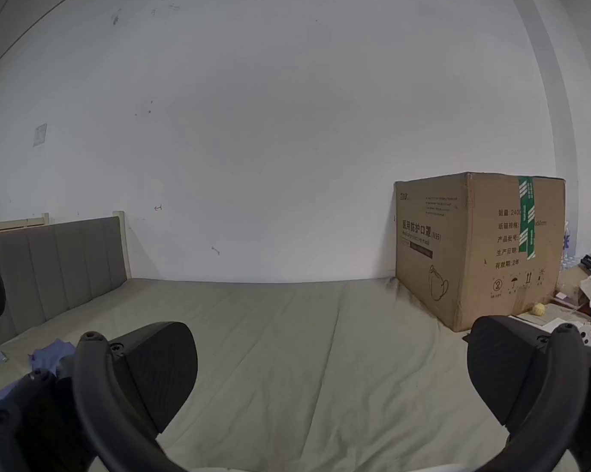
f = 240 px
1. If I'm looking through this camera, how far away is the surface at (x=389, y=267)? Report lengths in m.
1.201 m
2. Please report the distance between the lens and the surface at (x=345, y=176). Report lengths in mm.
1137 mm
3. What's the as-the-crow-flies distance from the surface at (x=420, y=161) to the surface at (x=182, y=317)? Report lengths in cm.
129.0 cm
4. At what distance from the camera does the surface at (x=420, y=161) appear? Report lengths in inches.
43.4 in
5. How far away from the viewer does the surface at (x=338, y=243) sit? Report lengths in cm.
118.9 cm
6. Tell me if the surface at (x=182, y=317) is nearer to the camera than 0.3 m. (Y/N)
N
